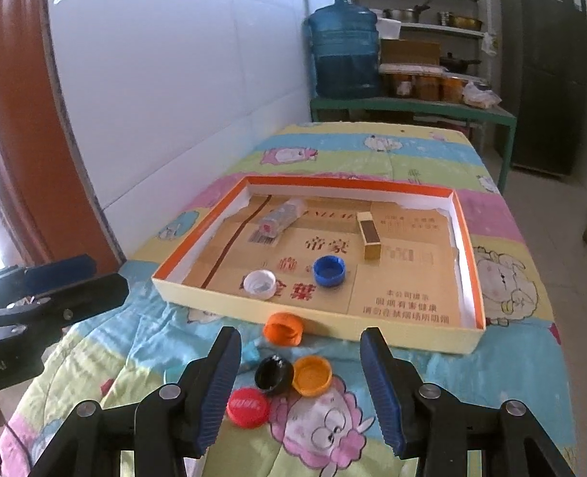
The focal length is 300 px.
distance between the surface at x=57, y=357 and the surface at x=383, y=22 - 157.3 centimetres
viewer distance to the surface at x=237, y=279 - 29.9 centimetres
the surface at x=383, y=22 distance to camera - 108.0 centimetres
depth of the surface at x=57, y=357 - 22.7 centimetres
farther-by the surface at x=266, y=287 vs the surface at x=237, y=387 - 8.2 centimetres
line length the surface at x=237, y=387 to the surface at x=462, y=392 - 17.0 centimetres
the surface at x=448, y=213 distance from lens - 34.7 centimetres
